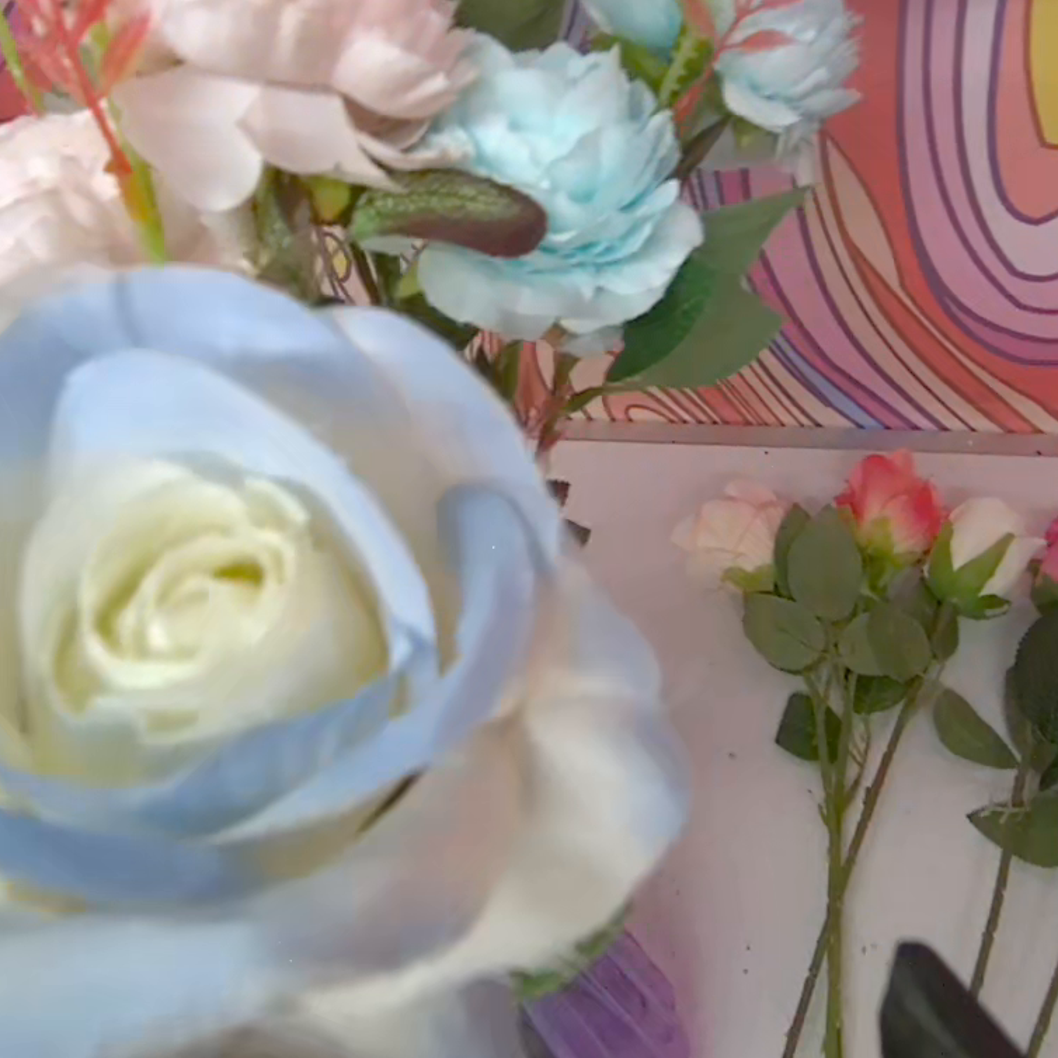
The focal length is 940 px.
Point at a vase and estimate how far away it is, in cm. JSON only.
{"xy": [601, 1033], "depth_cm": 33.0}
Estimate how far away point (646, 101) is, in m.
0.21
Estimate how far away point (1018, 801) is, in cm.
43.5
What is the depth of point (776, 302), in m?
0.62
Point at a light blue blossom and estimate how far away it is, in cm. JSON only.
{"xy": [554, 126], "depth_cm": 18.8}
